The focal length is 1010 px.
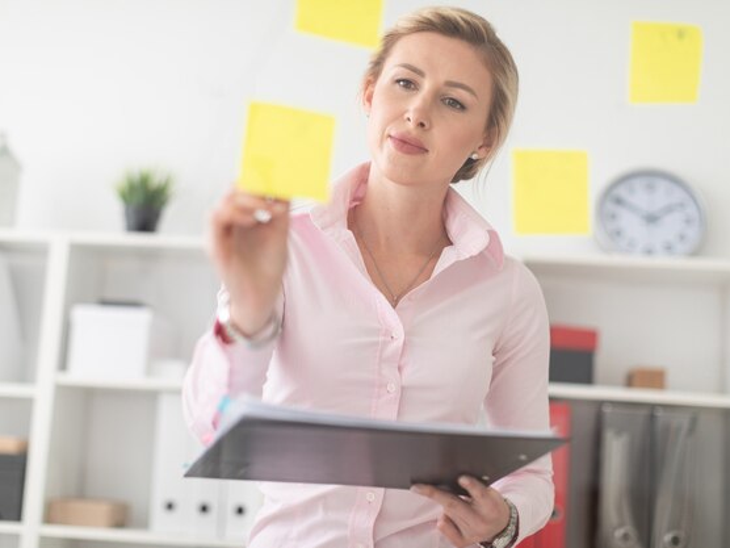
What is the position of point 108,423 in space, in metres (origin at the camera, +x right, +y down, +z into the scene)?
(-0.61, 0.35, 2.38)

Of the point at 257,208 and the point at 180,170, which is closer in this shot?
the point at 257,208

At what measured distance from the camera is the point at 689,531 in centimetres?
227

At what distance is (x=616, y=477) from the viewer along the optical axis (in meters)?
2.29

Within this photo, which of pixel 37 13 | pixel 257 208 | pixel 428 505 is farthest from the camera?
pixel 37 13

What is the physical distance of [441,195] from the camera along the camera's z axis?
111cm

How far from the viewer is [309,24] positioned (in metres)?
1.17

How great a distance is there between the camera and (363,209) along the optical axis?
1.08 meters

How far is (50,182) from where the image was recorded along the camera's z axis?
2560 mm

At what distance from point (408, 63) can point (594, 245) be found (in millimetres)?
1584

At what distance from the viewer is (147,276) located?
250 cm

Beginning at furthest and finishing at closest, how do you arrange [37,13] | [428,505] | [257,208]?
[37,13] > [428,505] > [257,208]

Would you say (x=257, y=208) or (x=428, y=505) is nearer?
(x=257, y=208)

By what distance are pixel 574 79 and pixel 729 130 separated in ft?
1.61

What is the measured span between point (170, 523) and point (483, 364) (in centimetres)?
145

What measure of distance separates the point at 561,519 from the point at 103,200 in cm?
139

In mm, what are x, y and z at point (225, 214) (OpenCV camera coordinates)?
(-109, -46, 790)

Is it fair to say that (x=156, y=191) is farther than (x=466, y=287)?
Yes

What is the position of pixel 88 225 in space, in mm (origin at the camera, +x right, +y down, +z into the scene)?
(-722, -127, 2636)

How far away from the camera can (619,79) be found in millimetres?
1899

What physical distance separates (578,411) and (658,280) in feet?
1.22

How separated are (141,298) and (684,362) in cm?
130

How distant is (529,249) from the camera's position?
2.42 meters
